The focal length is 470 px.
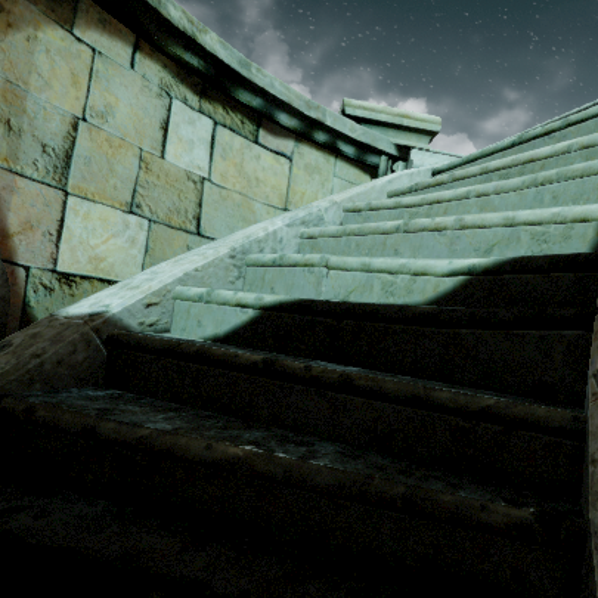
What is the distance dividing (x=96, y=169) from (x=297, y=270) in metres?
1.22

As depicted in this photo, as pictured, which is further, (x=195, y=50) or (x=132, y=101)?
(x=195, y=50)

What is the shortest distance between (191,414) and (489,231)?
5.33 feet

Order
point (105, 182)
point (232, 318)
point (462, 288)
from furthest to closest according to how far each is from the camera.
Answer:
point (105, 182) > point (232, 318) > point (462, 288)

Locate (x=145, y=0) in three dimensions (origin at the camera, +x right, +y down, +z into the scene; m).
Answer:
(-0.84, -1.64, 2.71)

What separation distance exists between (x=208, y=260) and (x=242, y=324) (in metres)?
0.64

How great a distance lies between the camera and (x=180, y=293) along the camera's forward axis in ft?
8.42

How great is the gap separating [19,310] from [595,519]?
2477mm

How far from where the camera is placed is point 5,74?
7.36 feet

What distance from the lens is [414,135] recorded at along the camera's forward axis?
429 centimetres

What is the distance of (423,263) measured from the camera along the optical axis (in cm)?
217

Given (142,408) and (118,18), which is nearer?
(142,408)

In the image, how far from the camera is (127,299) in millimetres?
2378

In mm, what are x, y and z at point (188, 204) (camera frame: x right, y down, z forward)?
(-724, -623, 3211)

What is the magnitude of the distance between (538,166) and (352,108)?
1968 mm

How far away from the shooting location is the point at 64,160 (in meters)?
2.52

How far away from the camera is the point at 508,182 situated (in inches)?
99.9

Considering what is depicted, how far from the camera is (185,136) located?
3.17 m

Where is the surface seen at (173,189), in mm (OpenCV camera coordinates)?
(-795, -698, 3118)

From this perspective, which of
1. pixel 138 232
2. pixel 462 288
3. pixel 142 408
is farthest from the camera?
pixel 138 232

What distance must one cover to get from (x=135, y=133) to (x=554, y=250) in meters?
2.36

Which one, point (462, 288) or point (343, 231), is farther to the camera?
point (343, 231)

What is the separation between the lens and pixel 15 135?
2310mm
